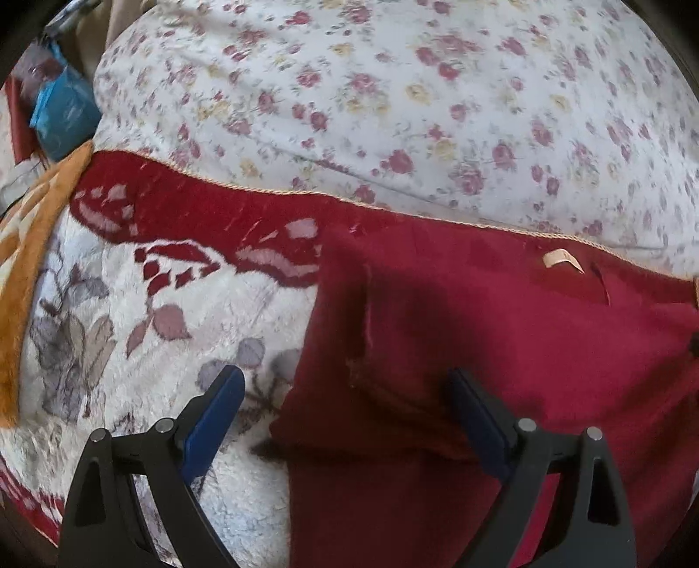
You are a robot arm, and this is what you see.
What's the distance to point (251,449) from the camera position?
Approximately 11.6 cm.
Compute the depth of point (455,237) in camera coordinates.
Estimated at 21.8 cm.
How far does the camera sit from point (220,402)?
Roughly 8.7 cm from the viewpoint.
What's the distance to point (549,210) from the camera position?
Close to 22.8 cm.
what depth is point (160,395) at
Somewhere near 13.8 cm.
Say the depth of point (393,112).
About 22.2 cm from the camera.
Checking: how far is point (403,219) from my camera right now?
Approximately 25.7 cm.
